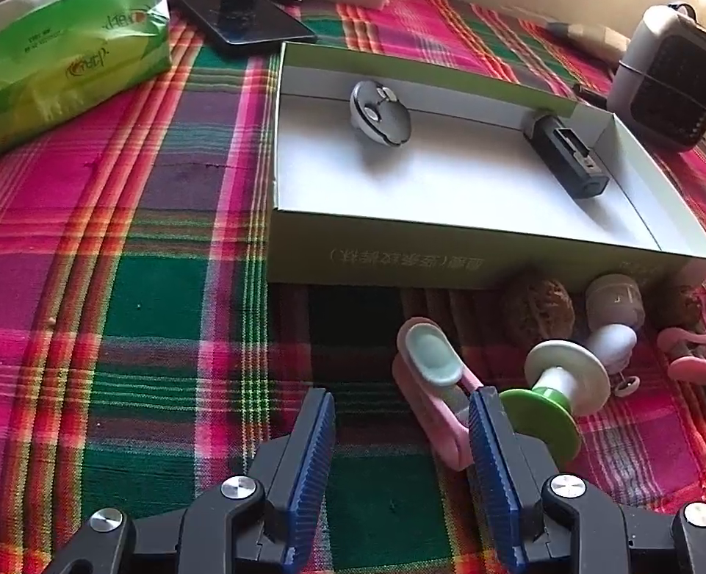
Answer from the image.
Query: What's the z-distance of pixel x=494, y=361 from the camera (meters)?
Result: 0.167 meters
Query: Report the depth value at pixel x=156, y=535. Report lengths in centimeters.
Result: 7.0 centimeters
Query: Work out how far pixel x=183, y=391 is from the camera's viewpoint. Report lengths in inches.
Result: 5.4 inches
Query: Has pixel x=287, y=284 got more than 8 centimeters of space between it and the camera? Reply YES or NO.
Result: YES
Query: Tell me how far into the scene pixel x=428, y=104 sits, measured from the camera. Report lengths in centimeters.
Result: 26.7 centimeters
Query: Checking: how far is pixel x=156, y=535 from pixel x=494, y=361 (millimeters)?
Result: 135 millimeters
